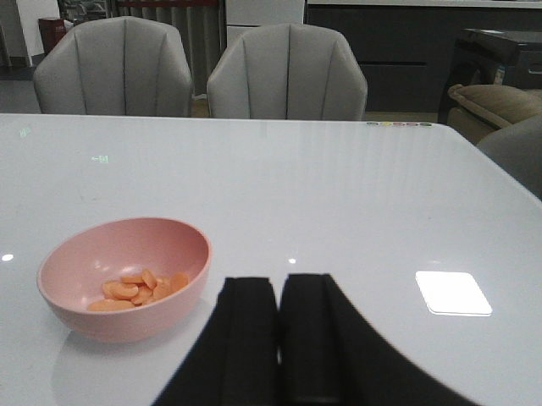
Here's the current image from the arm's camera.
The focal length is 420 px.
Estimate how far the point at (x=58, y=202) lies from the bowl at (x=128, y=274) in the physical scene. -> About 0.224 m apart.
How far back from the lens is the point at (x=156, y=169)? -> Around 0.657 m.
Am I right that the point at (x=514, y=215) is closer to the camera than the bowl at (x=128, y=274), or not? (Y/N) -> N.
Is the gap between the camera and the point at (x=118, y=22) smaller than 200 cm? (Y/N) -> Y.
